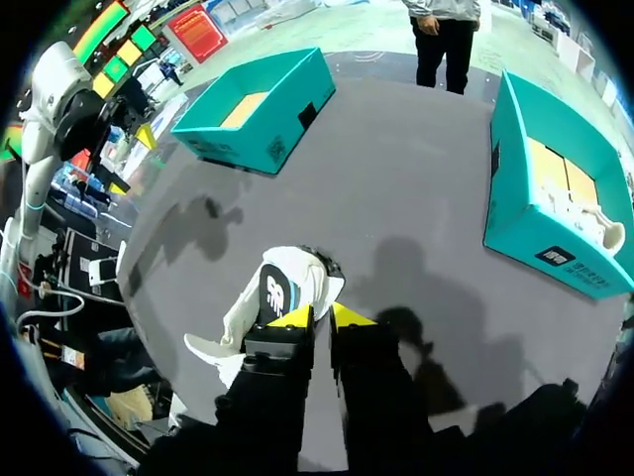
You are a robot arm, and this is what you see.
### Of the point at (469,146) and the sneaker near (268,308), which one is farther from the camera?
the point at (469,146)

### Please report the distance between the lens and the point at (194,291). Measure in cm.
38.7 centimeters

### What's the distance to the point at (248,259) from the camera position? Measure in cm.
36.8 centimeters

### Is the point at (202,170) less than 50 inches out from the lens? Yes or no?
yes

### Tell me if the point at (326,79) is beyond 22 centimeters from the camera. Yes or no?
yes

